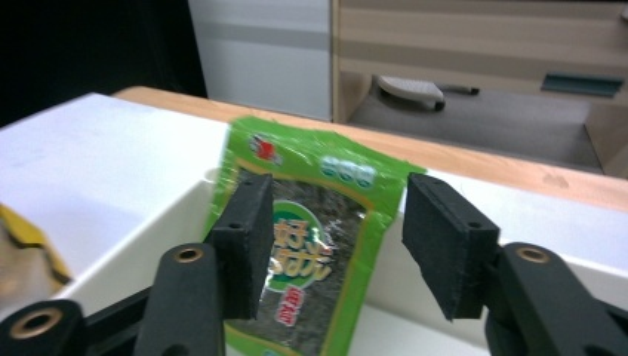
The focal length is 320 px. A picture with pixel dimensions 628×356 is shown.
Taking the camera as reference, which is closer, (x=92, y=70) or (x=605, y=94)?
(x=605, y=94)

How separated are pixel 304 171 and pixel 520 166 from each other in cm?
31.4

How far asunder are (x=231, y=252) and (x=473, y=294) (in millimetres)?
55

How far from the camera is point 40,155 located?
0.39m

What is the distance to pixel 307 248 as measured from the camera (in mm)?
175

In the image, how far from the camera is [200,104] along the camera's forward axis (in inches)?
20.90

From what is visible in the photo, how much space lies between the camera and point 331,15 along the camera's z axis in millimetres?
1270

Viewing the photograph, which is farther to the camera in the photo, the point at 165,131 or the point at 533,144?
the point at 533,144

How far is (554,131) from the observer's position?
151.1 cm

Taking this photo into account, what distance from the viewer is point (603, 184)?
342 mm

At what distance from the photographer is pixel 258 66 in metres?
1.48

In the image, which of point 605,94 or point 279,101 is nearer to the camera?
point 605,94

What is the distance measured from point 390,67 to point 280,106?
1.790 feet

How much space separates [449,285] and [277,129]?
0.14 m

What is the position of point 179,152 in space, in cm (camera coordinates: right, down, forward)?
(-16.1, -3.1, 38.7)

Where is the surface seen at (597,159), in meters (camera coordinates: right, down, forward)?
(1.182, -0.076, 1.327)

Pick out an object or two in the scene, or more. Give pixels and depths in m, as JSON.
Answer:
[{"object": "packet", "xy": [311, 245], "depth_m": 0.174}]

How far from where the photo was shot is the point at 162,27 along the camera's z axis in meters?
1.35
